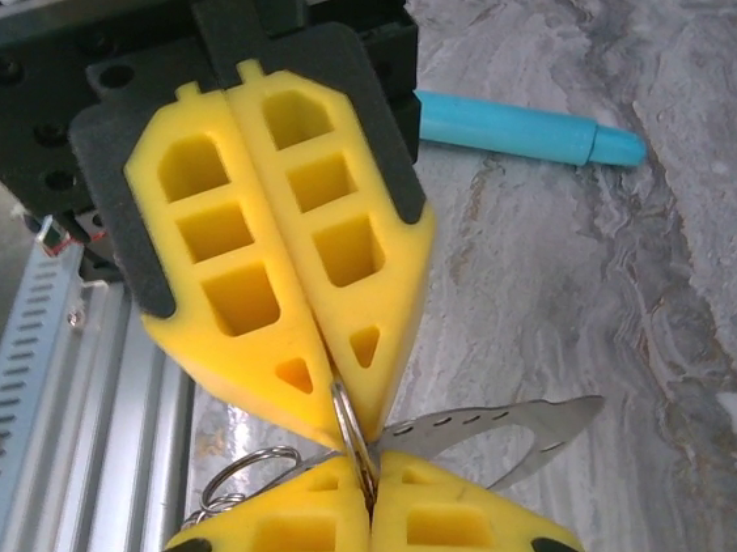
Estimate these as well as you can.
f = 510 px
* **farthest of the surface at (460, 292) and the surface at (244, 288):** the surface at (460, 292)
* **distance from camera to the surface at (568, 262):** 324 mm
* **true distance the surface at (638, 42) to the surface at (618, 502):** 390 mm
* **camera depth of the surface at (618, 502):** 242 mm
